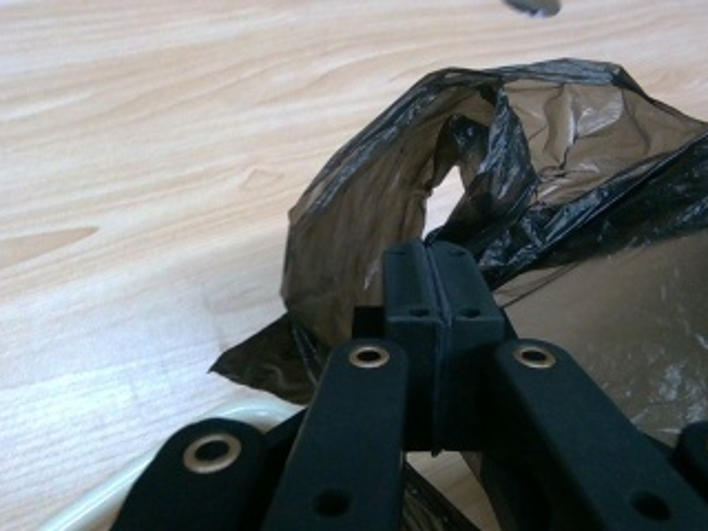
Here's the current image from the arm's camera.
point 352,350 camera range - 76 mm
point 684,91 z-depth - 315 mm
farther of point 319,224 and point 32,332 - point 32,332
